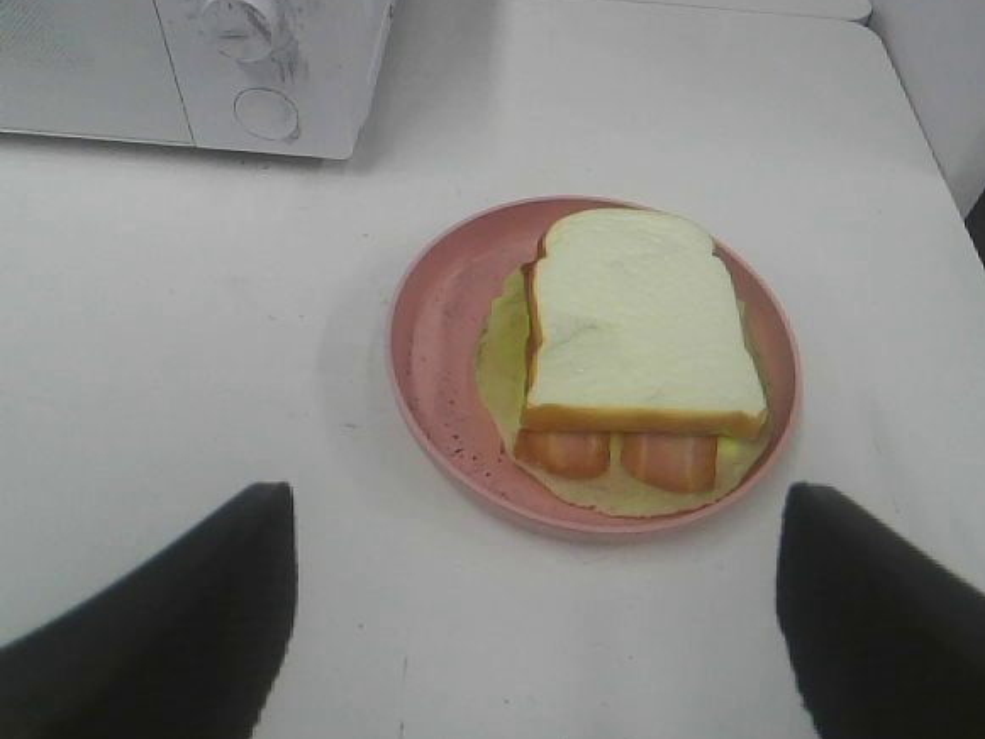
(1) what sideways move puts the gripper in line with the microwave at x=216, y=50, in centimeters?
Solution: Left: 16.6 cm
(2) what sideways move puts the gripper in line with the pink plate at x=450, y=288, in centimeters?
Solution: Left: 4.4 cm
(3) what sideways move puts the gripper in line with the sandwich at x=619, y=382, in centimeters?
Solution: Right: 3.9 cm
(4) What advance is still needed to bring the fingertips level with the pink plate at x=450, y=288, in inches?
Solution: About 13.2 in
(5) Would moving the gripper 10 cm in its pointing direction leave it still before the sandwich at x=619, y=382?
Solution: Yep
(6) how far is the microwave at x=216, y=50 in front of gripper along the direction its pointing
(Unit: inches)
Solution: About 15.0 in
